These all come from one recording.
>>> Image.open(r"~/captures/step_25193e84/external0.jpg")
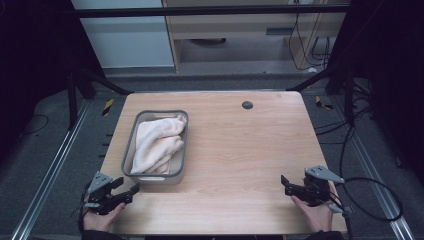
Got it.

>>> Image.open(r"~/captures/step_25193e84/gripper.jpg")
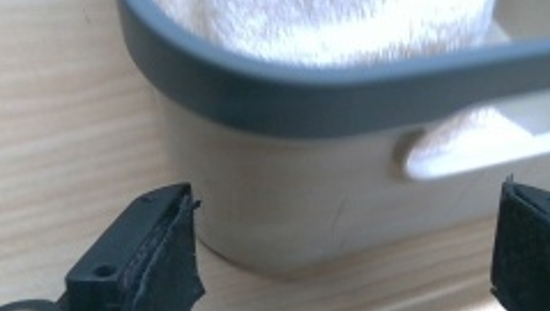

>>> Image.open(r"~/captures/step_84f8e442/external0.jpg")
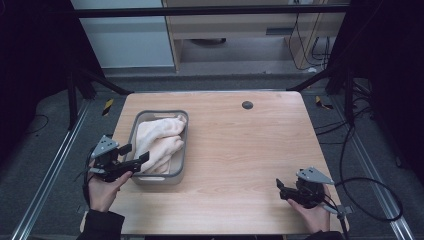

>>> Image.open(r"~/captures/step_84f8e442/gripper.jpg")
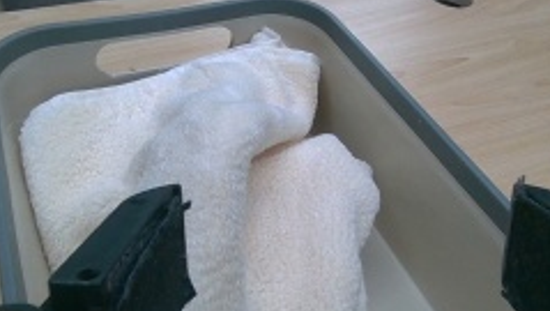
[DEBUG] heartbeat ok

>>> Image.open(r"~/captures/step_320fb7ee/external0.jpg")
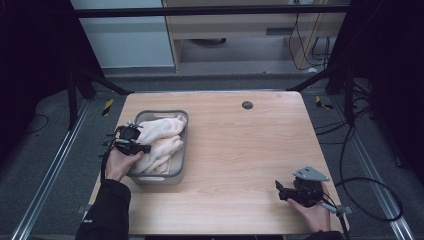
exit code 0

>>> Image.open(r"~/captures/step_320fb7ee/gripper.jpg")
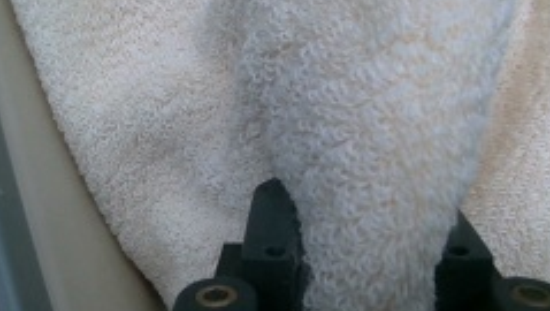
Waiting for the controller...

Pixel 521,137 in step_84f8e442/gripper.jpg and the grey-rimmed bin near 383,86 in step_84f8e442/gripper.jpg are 0.176 m apart.
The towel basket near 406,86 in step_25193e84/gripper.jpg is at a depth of 0.093 m.
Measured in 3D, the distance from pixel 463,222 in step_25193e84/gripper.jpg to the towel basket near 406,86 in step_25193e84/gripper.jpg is 0.102 m.
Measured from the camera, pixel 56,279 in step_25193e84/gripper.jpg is 0.153 m away.
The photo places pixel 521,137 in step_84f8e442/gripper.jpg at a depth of 0.382 m.
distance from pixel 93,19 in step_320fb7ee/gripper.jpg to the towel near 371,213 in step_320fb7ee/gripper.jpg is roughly 0.085 m
